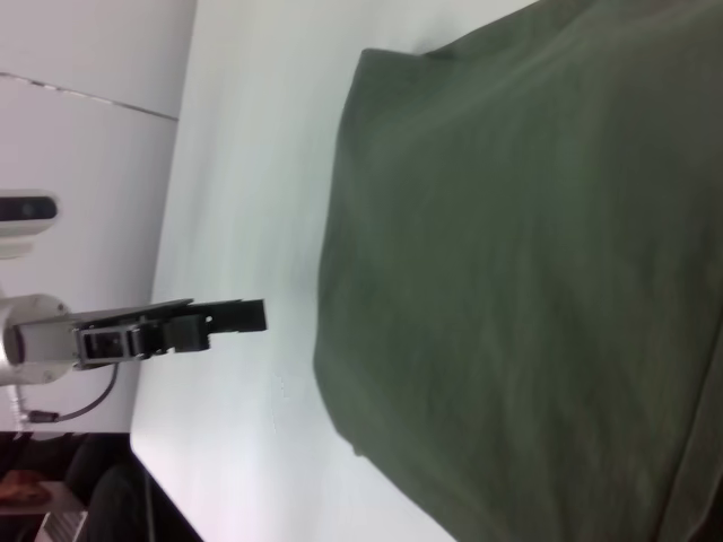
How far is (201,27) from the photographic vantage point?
809mm

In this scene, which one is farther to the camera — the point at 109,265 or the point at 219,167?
the point at 109,265

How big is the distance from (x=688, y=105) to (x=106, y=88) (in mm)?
776

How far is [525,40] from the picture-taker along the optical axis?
323mm

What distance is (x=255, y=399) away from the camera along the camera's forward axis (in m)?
0.54

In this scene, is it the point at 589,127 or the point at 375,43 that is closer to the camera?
the point at 589,127

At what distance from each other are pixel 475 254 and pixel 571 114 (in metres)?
0.08

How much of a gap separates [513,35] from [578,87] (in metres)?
0.06

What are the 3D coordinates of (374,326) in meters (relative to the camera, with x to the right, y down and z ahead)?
(0.003, 0.030, 0.385)

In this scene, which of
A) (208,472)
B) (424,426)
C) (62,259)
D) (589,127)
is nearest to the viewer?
(589,127)

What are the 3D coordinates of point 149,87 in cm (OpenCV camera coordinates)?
(-28.1, -23.9, 88.6)

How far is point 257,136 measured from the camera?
61.6cm

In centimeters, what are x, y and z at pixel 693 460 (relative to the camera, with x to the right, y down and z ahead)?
(10.6, 6.1, 22.5)

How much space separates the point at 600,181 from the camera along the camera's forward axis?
27.2 cm

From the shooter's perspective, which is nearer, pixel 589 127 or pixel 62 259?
pixel 589 127

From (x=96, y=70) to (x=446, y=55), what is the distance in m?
0.63

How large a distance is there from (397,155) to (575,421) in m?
0.18

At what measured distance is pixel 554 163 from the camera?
294mm

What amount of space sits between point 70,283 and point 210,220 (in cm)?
28.1

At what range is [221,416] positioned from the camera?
0.59 metres

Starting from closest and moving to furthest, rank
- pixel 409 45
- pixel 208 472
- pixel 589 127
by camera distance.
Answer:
pixel 589 127, pixel 409 45, pixel 208 472

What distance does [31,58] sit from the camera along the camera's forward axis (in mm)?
813

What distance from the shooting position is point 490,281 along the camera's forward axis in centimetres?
31.6
